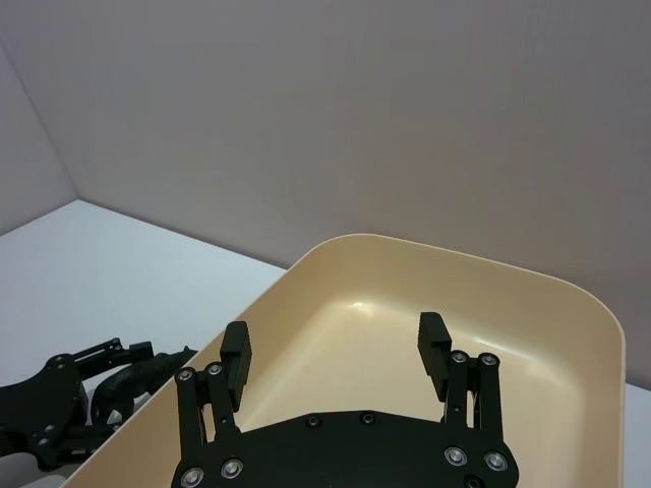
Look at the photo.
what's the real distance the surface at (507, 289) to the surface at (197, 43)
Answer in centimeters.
About 34.0 centimeters apart.
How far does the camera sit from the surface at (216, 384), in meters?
Its depth is about 0.144 meters.
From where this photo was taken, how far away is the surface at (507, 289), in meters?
Looks like 0.312 meters.
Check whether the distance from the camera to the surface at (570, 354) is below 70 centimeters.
yes
